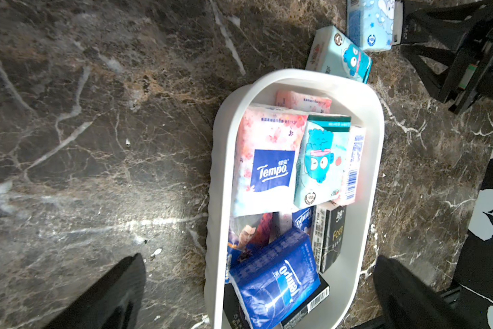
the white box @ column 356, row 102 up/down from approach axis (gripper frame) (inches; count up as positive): 0.8
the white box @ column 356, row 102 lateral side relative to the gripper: right
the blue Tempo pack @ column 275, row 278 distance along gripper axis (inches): 2.2
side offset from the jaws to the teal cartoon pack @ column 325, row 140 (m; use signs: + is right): 0.049
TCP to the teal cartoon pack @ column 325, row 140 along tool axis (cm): 10.0
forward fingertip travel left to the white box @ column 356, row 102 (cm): 14.3
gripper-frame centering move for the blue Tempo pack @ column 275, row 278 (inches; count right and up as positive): [0.4, -3.5]
